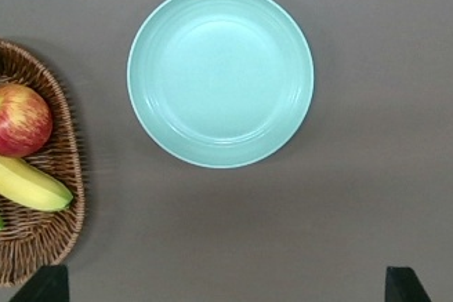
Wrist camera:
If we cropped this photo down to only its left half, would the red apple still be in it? yes
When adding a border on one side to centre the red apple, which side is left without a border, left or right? right
